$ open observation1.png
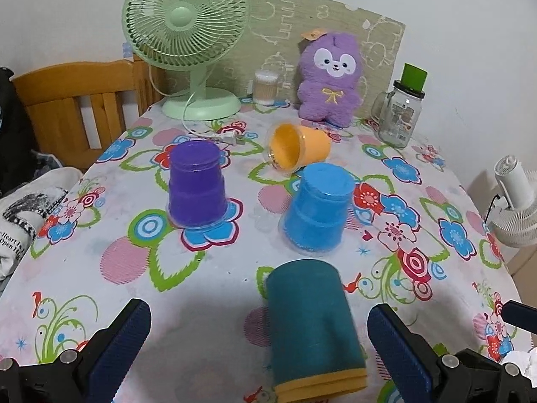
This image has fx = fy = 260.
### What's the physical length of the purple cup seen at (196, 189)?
9.4 centimeters

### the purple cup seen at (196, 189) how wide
5.9 centimeters

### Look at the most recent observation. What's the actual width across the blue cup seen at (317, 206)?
5.7 centimeters

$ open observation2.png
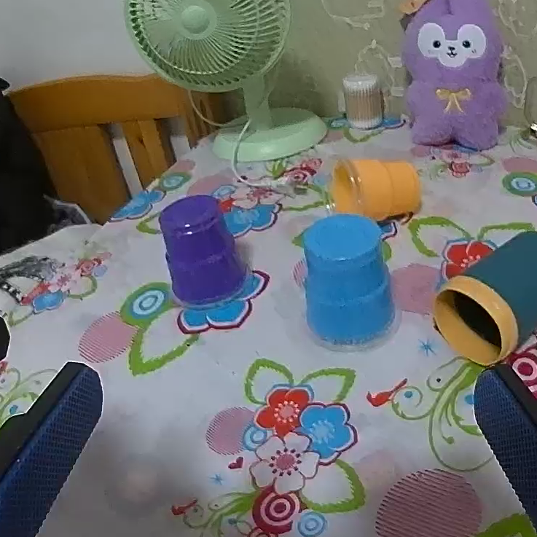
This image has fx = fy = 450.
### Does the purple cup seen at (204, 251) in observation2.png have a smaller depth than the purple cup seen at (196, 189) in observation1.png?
no

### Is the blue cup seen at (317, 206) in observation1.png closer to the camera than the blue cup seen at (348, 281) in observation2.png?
yes

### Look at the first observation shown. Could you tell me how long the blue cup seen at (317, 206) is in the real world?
9.2 centimeters

